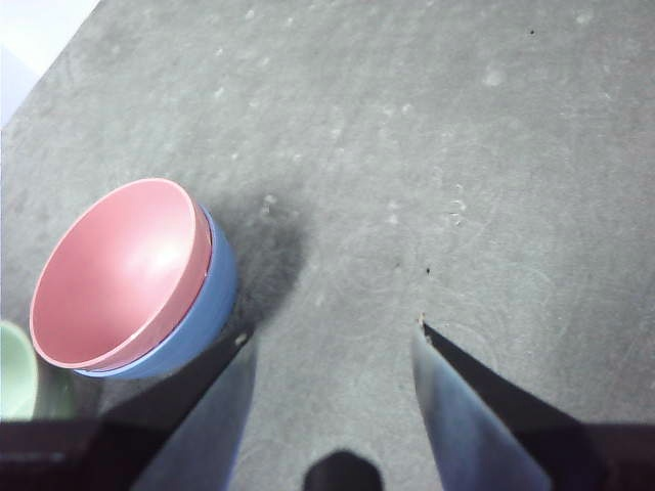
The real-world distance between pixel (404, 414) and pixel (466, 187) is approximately 0.17 meters.
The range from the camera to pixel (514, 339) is 0.29 meters.
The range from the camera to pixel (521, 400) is 0.09 meters.
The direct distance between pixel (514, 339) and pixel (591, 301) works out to 0.05 meters.
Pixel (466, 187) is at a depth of 0.35 meters.
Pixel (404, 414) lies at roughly 0.29 meters from the camera.
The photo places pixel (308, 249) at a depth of 0.38 meters.
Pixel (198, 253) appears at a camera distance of 0.30 meters.
